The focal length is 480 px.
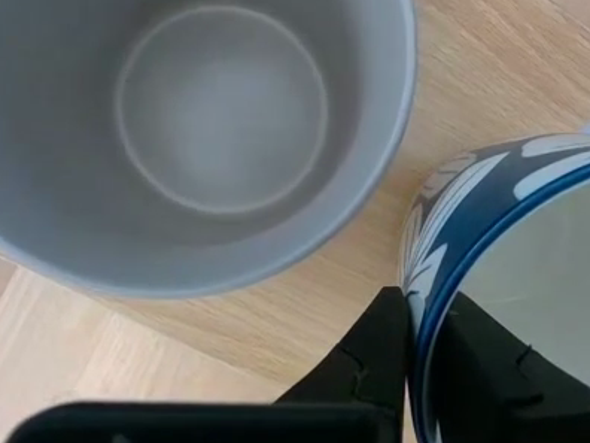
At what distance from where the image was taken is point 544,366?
2.46 inches

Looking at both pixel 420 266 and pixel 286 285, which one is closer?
pixel 420 266

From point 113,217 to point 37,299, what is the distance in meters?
0.130

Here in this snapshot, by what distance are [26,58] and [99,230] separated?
0.049 metres

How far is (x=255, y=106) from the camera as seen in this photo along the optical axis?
19.2 centimetres

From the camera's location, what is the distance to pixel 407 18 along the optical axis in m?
0.098

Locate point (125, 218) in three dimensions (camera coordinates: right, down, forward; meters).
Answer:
(-0.044, -0.001, 0.136)

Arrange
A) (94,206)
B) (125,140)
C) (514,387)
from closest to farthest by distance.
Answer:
(514,387) → (94,206) → (125,140)

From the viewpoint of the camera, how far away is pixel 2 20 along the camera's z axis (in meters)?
0.121

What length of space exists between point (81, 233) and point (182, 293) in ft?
0.096

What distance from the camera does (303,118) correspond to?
0.635ft

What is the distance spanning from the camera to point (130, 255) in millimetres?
113

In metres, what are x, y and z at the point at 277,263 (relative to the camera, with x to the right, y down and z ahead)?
(-0.003, 0.009, 0.104)

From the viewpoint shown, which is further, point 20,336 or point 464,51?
point 20,336

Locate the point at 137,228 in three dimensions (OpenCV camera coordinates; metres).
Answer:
(-0.040, 0.002, 0.132)

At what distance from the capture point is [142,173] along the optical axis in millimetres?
189

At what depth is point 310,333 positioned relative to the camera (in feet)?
0.652

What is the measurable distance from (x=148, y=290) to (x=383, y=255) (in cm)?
11.7

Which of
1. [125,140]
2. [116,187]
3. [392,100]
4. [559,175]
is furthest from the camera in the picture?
[125,140]

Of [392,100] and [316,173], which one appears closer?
[392,100]

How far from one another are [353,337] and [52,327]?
20.1 centimetres

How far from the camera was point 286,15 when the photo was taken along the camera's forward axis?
7.17 inches

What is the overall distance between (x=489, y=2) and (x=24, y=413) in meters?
0.276
